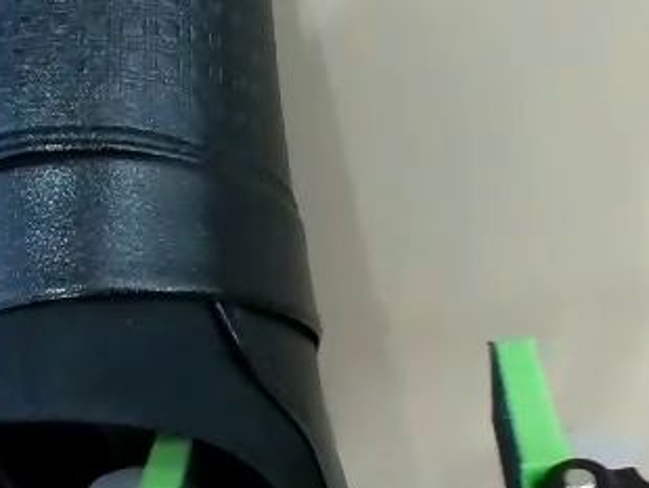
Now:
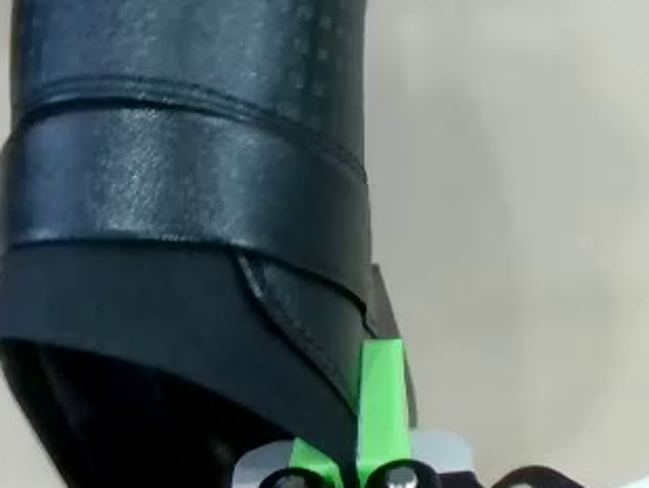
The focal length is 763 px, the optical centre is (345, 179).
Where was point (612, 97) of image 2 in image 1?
[604, 12]
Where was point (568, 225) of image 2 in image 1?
[516, 210]
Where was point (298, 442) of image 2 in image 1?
on the gripper
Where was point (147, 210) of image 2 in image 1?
moved
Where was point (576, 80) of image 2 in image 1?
out of view
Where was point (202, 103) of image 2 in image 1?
moved
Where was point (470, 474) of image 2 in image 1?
on the gripper
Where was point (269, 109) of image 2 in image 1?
moved
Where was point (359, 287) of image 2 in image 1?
on the gripper
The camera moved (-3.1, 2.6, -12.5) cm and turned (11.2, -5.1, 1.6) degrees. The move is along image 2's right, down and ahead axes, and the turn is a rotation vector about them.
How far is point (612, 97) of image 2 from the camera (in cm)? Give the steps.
Match in image 1: (604, 12)
Lens distortion: too large to triangulate
Estimated depth ~ 30.6 cm
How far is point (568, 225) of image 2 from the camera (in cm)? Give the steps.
Match in image 1: (516, 210)
Lens distortion: small
Corrected for the turn = (516, 210) rotated by (-11.2, 5.1, -1.6) degrees = (598, 359)
Shift in y = 359 - 225 = 134 px
Pixels from centre = 359 - 179 = 180 px
Depth = (focal length * move down - pixels from centre * move ahead) / shift = (763 * 2.6 - 180 * (-12.5)) / 134 = (1983.8 - (-2250)) / 134 = 4233.8 / 134 = 31.6 cm
